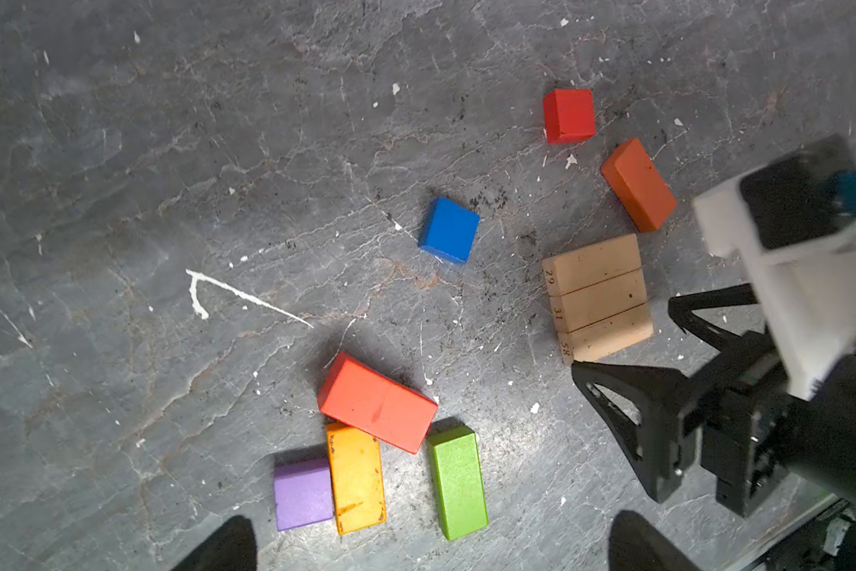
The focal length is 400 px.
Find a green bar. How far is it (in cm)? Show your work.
Pixel: (460, 495)
Edge pixels: (451, 429), (466, 534)
Span in the image = sqrt((466 - 451)^2 + (534 - 429)^2) = 106 px
Physical span: about 6.4 cm
Distance from the camera = focal length * physical span / span in the image = 400 * 6.4 / 106 = 24.2 cm
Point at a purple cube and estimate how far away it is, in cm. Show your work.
Pixel: (304, 505)
Edge pixels: (275, 497), (331, 490)
Span in the image = sqrt((331 - 275)^2 + (497 - 490)^2) = 56 px
Physical span: about 3.0 cm
Distance from the camera = focal length * physical span / span in the image = 400 * 3.0 / 56 = 21.4 cm
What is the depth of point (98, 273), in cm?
20.0
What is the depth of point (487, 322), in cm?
27.4
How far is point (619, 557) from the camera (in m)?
0.087
